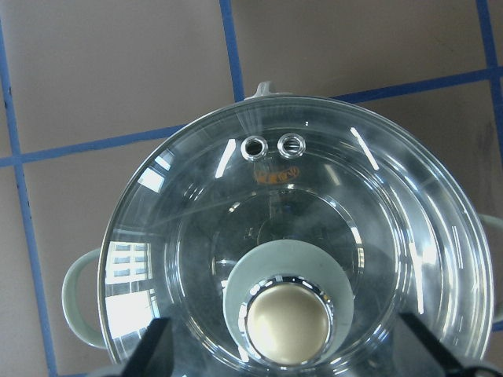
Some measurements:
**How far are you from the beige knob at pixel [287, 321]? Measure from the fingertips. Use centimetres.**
0.7 centimetres

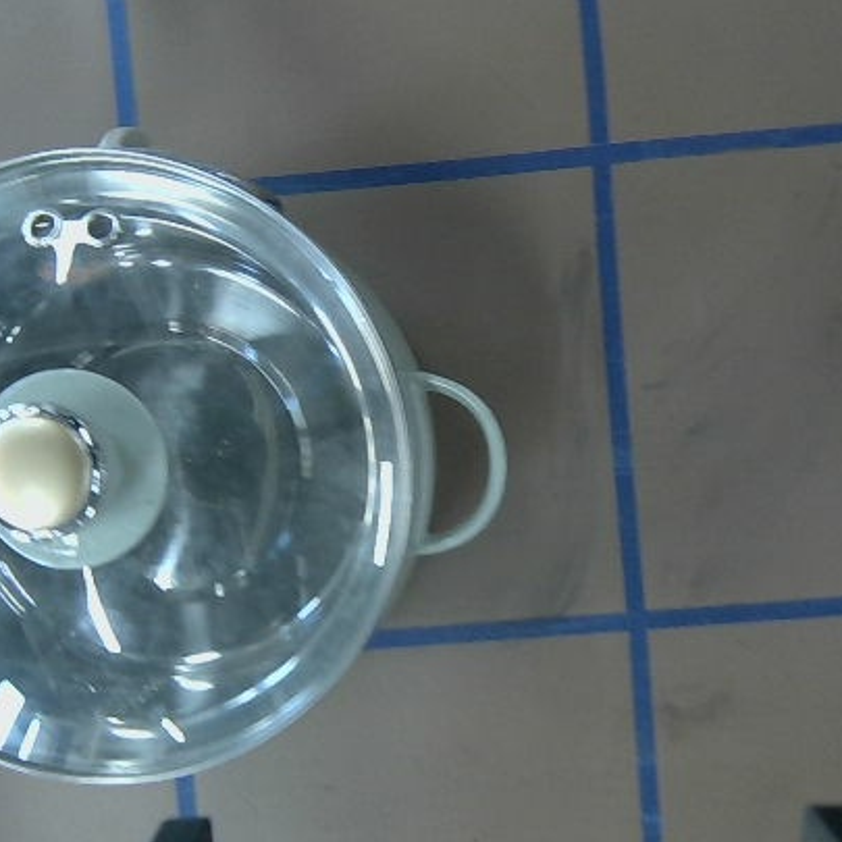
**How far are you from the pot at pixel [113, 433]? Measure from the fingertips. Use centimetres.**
24.0 centimetres

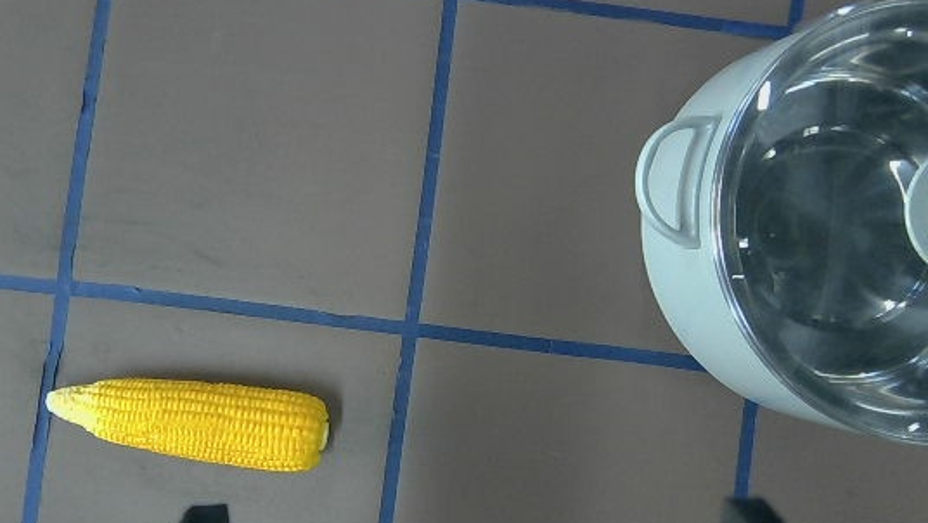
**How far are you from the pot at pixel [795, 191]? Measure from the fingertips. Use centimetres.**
43.5 centimetres

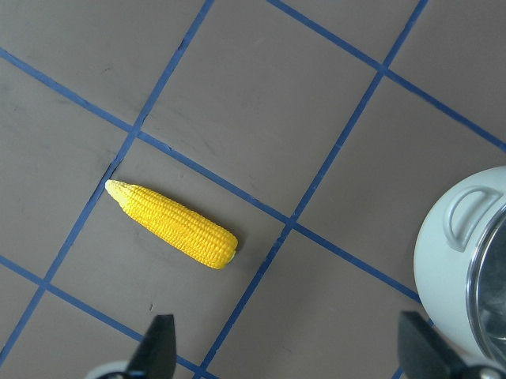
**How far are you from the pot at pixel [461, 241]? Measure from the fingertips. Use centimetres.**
29.9 centimetres

